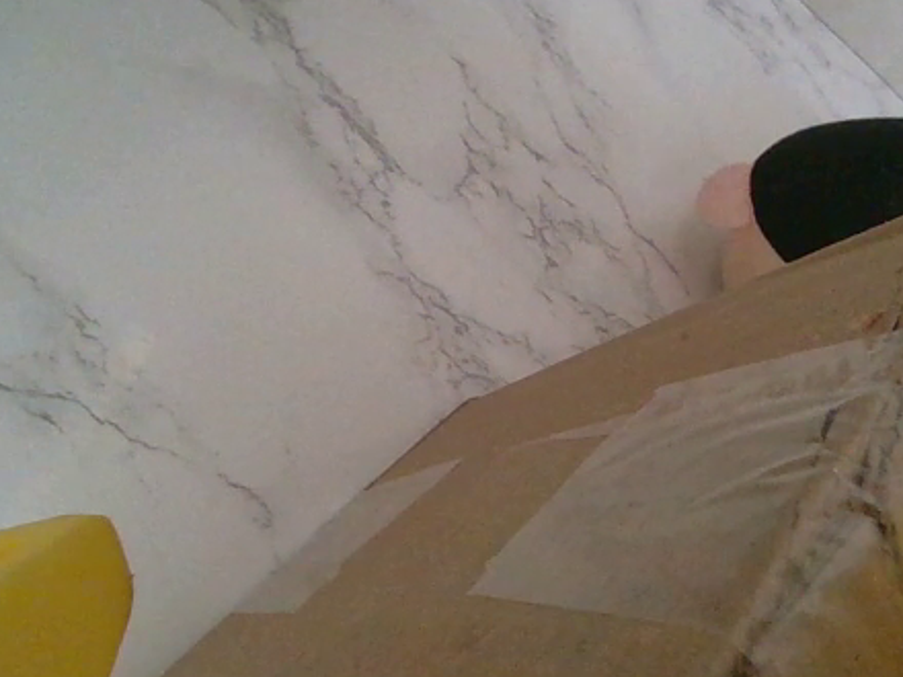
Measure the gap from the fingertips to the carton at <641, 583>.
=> 1.4cm
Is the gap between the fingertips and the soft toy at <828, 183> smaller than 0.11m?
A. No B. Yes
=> A.
